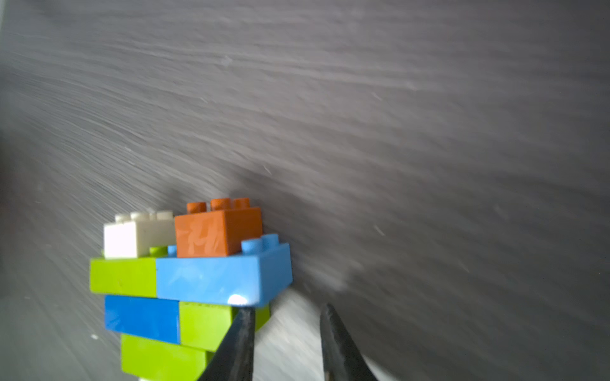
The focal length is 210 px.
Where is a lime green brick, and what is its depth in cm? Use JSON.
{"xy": [119, 277], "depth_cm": 11.5}
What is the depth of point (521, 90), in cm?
8.2
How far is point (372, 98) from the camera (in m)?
0.103
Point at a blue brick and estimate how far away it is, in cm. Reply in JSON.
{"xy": [147, 318], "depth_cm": 10.7}
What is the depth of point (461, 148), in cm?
8.8
